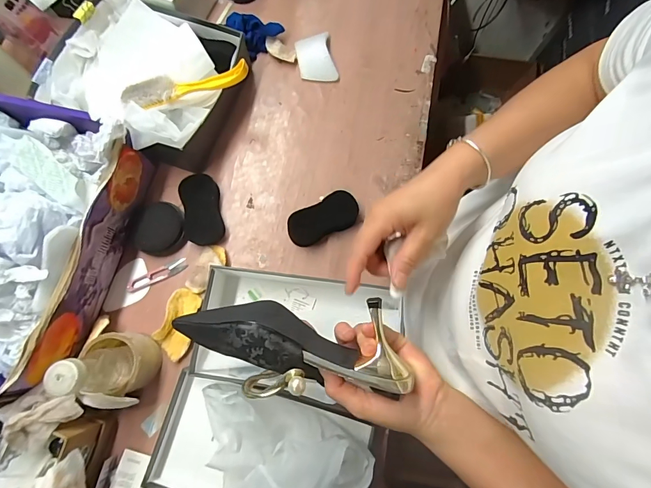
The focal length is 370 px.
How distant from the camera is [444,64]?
88.1 centimetres

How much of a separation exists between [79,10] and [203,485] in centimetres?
82.0

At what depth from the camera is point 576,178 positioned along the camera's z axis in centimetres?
23.7

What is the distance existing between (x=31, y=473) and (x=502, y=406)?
1.894ft

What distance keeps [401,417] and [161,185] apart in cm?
56.3

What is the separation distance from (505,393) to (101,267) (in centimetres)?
58.3

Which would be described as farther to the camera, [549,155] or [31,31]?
[31,31]

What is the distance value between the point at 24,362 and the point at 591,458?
23.39 inches

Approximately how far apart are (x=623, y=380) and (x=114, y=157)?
62.3 cm

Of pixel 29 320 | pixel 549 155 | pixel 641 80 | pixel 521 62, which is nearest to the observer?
pixel 641 80

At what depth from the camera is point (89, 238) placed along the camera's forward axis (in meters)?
0.541

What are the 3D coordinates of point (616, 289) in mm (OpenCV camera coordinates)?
(168, 25, 216)

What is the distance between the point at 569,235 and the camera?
0.235 meters

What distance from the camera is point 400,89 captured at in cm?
73.0

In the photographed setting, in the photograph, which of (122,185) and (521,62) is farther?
(521,62)

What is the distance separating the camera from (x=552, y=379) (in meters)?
0.234

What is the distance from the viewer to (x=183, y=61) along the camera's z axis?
69.3 centimetres

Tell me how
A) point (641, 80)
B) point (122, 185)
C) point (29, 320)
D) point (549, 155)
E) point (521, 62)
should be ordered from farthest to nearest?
point (521, 62) → point (122, 185) → point (29, 320) → point (549, 155) → point (641, 80)

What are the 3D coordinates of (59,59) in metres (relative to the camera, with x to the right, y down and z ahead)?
(-0.485, -0.338, 0.650)

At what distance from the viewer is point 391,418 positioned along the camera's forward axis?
13.19 inches

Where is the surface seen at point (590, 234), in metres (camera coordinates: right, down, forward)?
(0.160, -0.007, 0.224)

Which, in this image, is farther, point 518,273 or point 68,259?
point 68,259

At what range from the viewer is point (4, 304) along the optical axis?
19.33 inches
